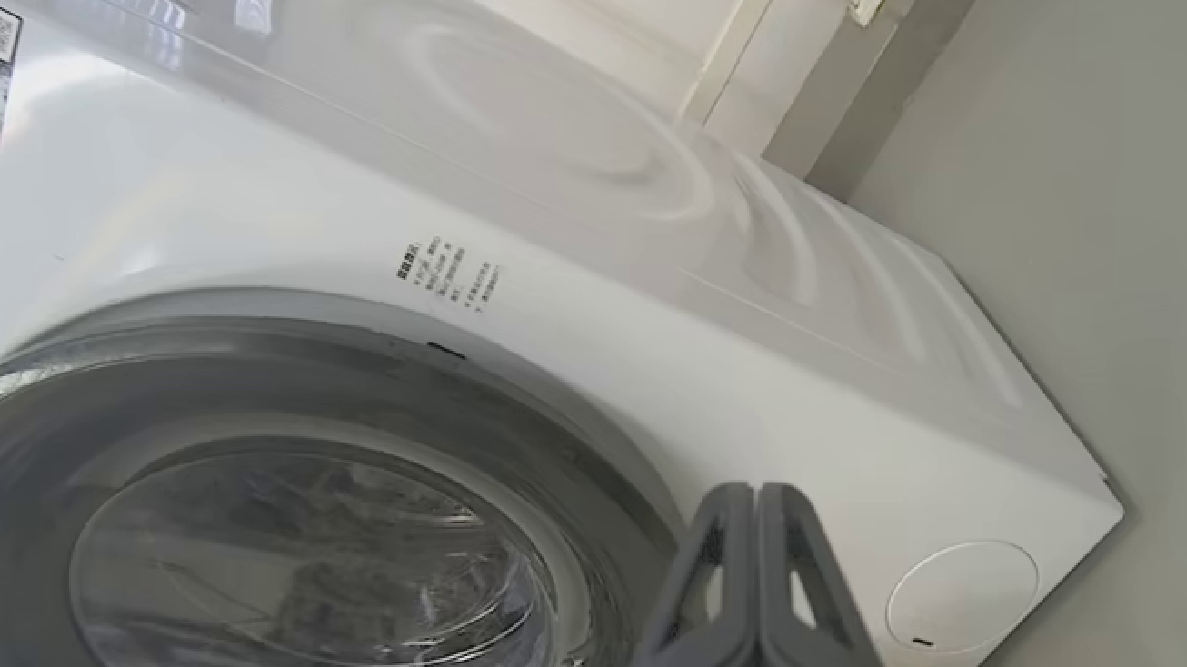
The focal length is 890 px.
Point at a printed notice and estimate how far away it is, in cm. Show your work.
Position in the image: (442, 268)
Edges: (405, 249), (493, 293)
Size in the image = sqrt((493 - 405)^2 + (293 - 249)^2) = 98 px
True size: about 4.5 cm
Depth = focal length * true size / size in the image = 890 * 4.5 / 98 = 40.9 cm
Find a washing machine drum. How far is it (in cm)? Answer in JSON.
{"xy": [135, 486], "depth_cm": 46.5}
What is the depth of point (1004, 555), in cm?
56.6
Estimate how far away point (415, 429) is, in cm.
41.8
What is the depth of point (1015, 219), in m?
0.847
